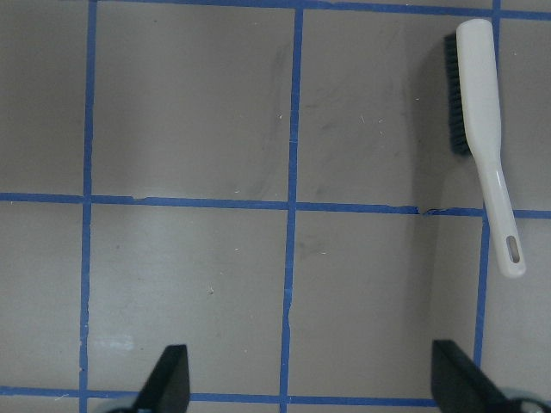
Please tell me the depth of the spot at 379,370 as seen from the camera. (Unit: centimetres) Answer in JSON.
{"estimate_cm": 49.5}
Determine the distance from the spot at 114,380 to the spot at 379,370. (Unit: centimetres) Answer in JSON.
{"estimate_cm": 32.6}
Find the real distance, not the image one, between the spot at 473,327 and the spot at 506,34. (Unit: centimetres) Answer in JSON.
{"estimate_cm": 35.8}
